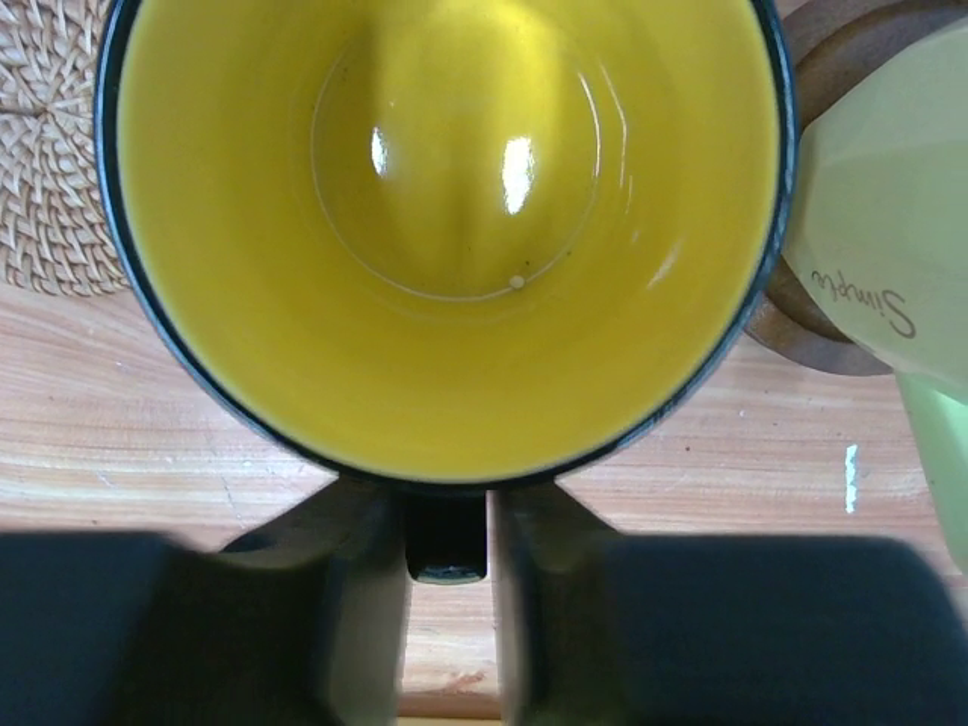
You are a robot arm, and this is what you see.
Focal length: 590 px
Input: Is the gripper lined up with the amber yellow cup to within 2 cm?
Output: no
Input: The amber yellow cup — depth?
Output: ~15.0 cm
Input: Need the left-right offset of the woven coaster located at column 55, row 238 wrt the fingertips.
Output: left 11.3 cm
